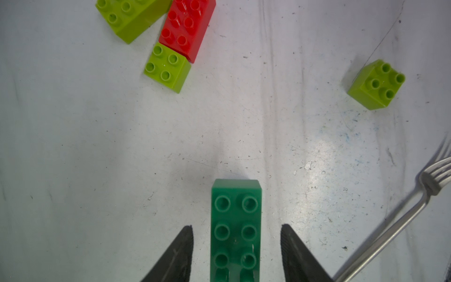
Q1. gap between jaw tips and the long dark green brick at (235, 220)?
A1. 0.9 cm.

